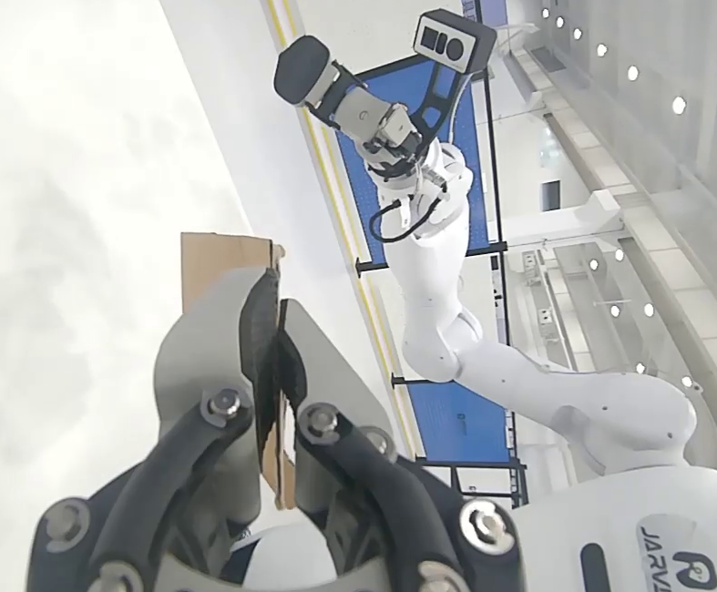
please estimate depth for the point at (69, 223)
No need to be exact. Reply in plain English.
Looking through the camera, the point at (69, 223) is about 39 centimeters away.
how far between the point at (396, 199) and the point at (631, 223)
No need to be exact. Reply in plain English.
The distance from the point at (396, 199) to the point at (631, 223) is 637 centimeters.
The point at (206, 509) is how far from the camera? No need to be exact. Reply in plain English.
Judging by eye, the point at (206, 509) is 8 centimeters from the camera.
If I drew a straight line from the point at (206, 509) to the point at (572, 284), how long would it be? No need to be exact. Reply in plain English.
A string stretched from the point at (206, 509) to the point at (572, 284) would measure 681 centimeters.
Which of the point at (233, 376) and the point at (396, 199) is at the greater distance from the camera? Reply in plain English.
From the camera's viewpoint, the farther of the point at (233, 376) and the point at (396, 199) is the point at (396, 199).
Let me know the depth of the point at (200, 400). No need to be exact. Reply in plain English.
From where the picture was taken, the point at (200, 400) is about 9 centimeters away.
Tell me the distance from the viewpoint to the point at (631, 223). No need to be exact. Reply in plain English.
The distance from the camera to the point at (631, 223) is 590 centimeters.
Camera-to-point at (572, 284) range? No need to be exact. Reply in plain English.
The camera is separated from the point at (572, 284) by 627 centimeters.
